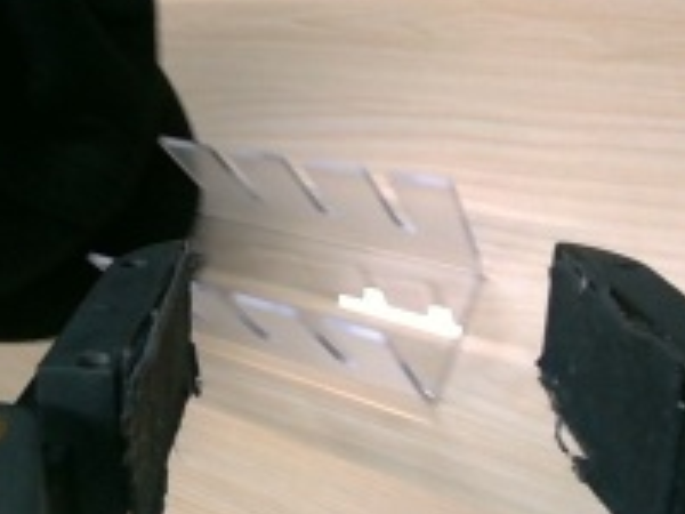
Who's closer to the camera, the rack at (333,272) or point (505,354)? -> point (505,354)
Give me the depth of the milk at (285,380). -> can't see any milk
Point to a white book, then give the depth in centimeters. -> not in the image
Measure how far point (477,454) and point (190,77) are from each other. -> roughly 30.3 centimetres
